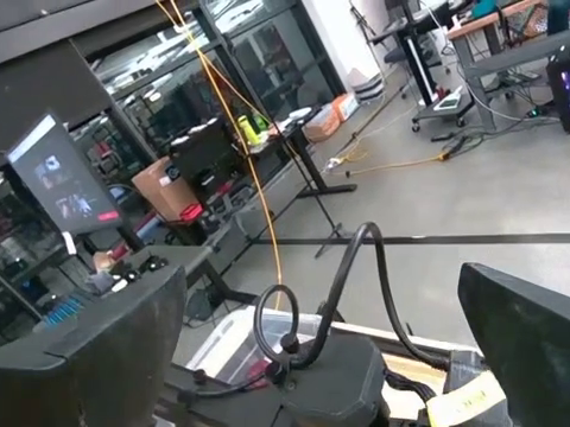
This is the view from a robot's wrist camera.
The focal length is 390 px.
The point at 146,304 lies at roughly 8.2 cm from the camera.
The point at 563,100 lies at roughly 243.1 cm from the camera.
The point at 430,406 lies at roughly 21.8 cm from the camera.
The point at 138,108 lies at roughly 384.5 cm from the camera.
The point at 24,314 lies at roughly 312.9 cm from the camera.
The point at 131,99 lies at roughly 381.2 cm from the camera.
